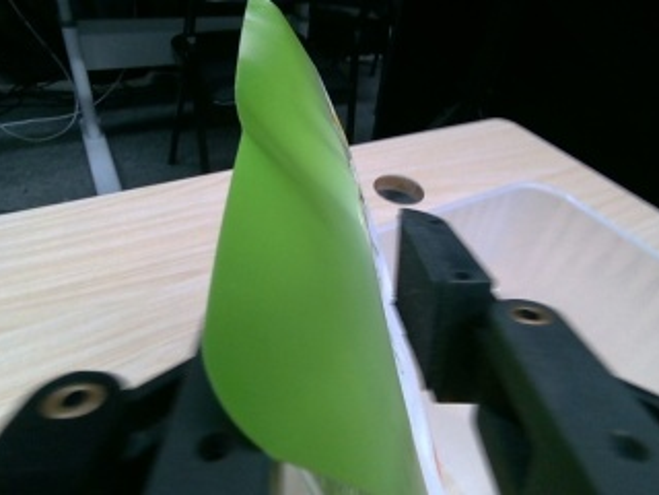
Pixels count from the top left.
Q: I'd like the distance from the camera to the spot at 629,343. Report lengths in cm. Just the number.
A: 27.0
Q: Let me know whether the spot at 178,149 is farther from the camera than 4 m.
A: No.
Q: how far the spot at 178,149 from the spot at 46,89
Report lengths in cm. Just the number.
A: 65.0
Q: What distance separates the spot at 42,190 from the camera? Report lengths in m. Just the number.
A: 1.344
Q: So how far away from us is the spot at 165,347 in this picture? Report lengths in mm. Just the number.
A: 271
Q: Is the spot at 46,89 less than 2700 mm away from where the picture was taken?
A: Yes.
